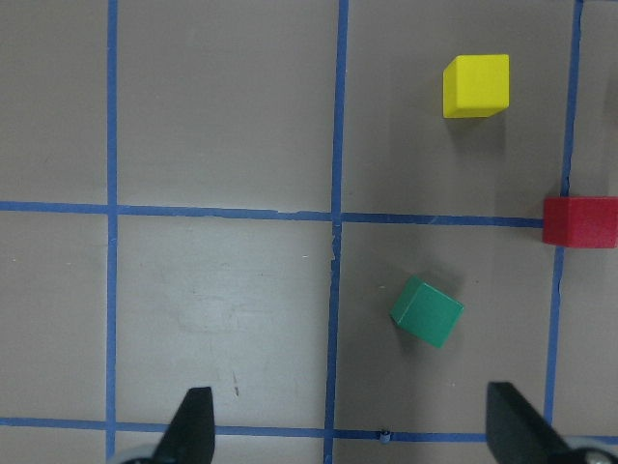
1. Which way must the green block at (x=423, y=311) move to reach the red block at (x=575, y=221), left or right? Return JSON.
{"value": "right"}
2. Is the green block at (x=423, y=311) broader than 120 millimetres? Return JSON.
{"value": false}
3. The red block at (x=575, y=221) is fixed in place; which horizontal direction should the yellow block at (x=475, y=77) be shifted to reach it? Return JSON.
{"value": "right"}
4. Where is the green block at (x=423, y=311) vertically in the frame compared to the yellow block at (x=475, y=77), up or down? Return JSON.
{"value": "down"}
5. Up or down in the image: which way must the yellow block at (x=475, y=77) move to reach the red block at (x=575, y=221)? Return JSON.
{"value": "down"}
